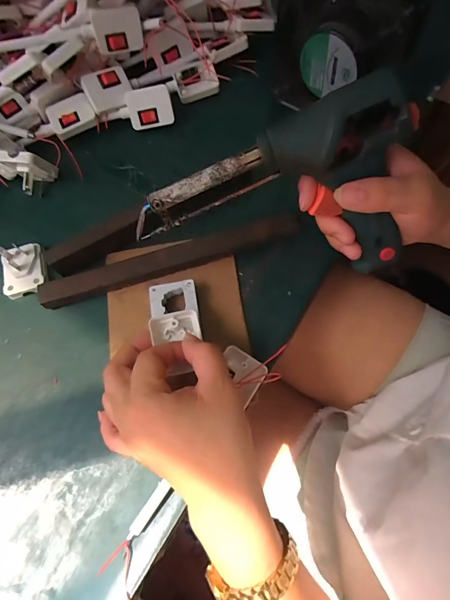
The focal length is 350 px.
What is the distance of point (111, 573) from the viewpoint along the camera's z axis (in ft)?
0.797

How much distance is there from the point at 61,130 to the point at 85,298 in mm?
189

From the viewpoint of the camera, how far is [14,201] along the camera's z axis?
1.182 feet

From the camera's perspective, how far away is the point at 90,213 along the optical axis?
13.83 inches

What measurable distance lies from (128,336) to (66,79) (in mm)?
282

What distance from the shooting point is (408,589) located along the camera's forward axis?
0.179 meters

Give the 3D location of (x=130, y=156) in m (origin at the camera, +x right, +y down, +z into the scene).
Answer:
(-0.101, -0.153, 0.375)

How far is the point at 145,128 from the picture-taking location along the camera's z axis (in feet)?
1.244

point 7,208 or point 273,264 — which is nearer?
point 273,264

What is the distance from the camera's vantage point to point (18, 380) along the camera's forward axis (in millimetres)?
296

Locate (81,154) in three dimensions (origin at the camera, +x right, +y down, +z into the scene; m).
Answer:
(-0.153, -0.155, 0.375)

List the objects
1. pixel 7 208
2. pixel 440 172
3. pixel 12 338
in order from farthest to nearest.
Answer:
pixel 440 172, pixel 7 208, pixel 12 338

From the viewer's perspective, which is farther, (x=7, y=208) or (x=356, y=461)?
(x=7, y=208)

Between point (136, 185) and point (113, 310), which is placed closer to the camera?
point (113, 310)

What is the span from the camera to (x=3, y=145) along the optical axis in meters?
0.350

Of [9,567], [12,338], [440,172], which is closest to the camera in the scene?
[9,567]

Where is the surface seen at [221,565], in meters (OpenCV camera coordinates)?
(-0.002, 0.159, 0.210)

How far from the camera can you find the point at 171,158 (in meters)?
0.363

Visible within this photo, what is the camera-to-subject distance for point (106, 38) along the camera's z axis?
1.142 feet

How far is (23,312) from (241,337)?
0.649 feet

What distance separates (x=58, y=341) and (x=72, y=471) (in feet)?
0.351

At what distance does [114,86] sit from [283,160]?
0.249m

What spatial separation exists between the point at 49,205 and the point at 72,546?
0.989 ft
